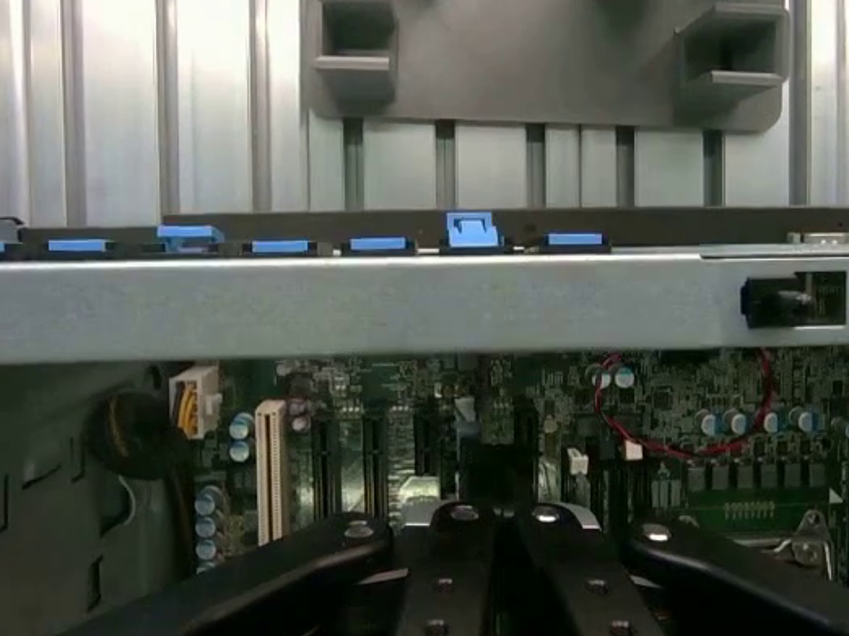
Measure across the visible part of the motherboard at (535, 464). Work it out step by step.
True span ~ 27.3 cm
Edges: (195, 464), (848, 464)
Apparent span = 848 - 195 = 653 px
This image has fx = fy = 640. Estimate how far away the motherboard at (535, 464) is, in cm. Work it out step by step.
Distance from the camera = focal length * true span / apparent span = 640 * 27.3 / 653 = 26.8 cm
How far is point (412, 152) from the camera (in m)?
0.28
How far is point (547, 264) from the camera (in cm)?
11.2
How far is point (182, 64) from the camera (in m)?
0.28
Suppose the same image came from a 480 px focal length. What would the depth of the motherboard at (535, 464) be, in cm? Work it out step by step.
Distance from the camera = focal length * true span / apparent span = 480 * 27.3 / 653 = 20.1 cm
